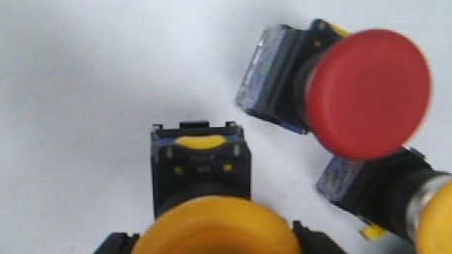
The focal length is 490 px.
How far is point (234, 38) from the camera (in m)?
0.203
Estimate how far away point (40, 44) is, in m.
0.185
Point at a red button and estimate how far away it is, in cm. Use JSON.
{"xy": [368, 85], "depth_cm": 13.8}
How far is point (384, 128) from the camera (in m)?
0.143
